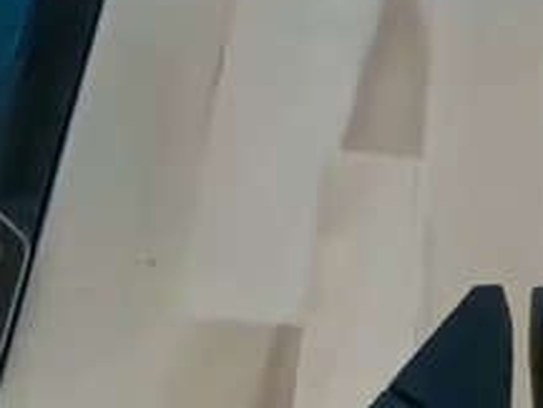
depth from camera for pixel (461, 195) about 31.5 cm
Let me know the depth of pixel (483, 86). about 33.3 cm
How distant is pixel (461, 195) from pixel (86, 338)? about 14.5 cm
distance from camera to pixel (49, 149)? about 32.7 cm
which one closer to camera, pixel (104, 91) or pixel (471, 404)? pixel (471, 404)
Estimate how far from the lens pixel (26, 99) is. about 33.5 cm
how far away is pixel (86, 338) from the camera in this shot about 30.1 cm
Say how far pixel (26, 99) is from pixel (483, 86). about 17.9 cm
